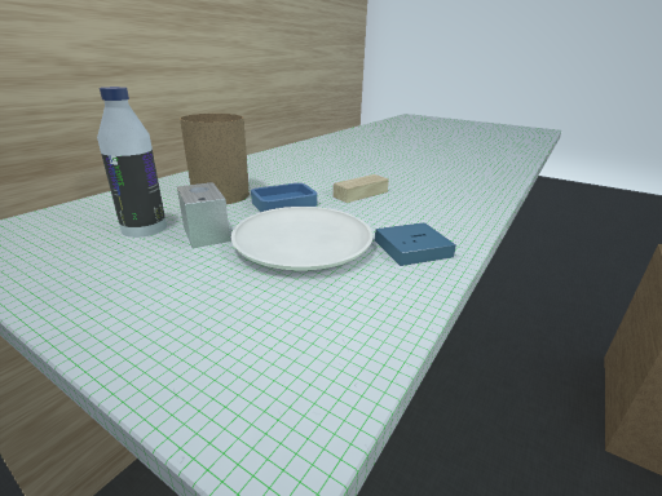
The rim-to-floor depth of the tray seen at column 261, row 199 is 1.5 cm.
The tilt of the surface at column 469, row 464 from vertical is 90 degrees.
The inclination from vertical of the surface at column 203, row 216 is 0 degrees.
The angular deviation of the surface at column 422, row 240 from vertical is 89 degrees.
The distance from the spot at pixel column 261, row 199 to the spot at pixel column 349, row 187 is 15.1 cm.
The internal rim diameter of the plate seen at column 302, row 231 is 17.8 cm.
